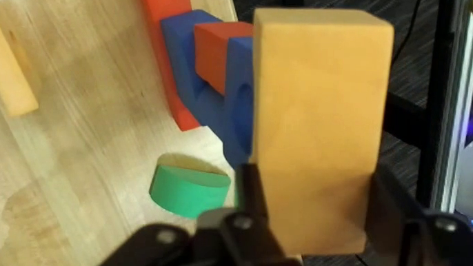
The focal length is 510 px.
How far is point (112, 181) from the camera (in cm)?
51.7
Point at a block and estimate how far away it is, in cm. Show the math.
Location: (323, 121)
Endpoints: (316, 255), (324, 9)
Size in pixels = sqrt((324 - 316)^2 + (255 - 9)^2) = 246 px
True size: about 8.5 cm
Depth = focal length * true size / size in pixels = 510 * 8.5 / 246 = 17.6 cm
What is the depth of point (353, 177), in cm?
16.9
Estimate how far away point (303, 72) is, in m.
0.15
